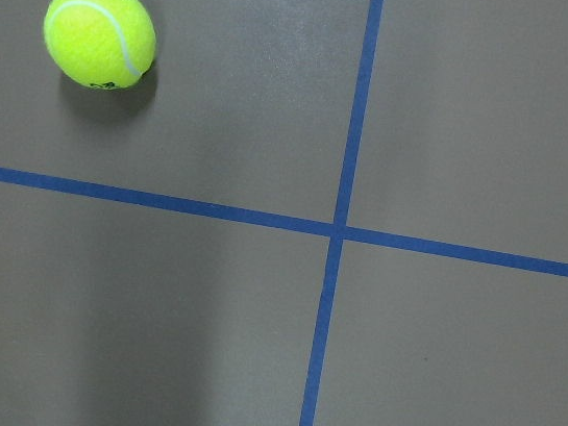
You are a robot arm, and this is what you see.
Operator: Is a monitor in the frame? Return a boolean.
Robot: false
Operator: Report the point-to-point distance between the surface at <178, 74> and the surface at <171, 186>. In m, please.
Robot: About 0.084 m, straight-line.
Operator: Where in the image can you see a ball?
Robot: <99, 36>
